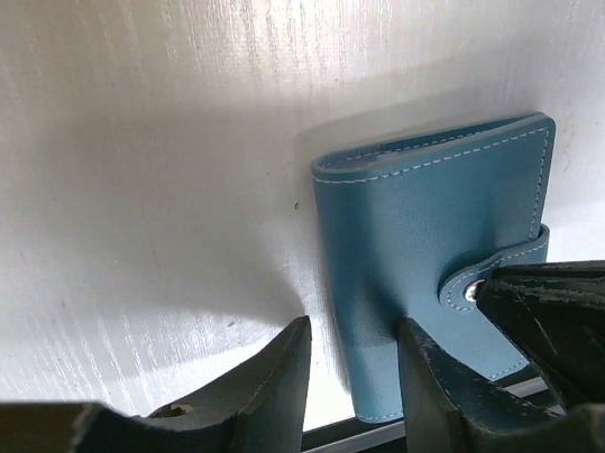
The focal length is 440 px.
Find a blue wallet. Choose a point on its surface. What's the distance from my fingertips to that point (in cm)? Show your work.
Where the fingertips would meet: pixel (353, 326), depth: about 14.9 cm
Blue wallet: pixel (425, 212), depth: about 12.9 cm
Ahead = object depth - fingertip depth = 12.9 - 14.9 = -2.0 cm
Right of the fingertips: about 2.1 cm
Down from the fingertips: about -3.6 cm
Distance = sqrt(ahead^2 + right^2 + down^2) = sqrt((-2.0)^2 + 2.1^2 + (-3.6)^2) = 4.6 cm
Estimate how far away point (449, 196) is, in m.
0.129
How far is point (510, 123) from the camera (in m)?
0.138
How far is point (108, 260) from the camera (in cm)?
12.0
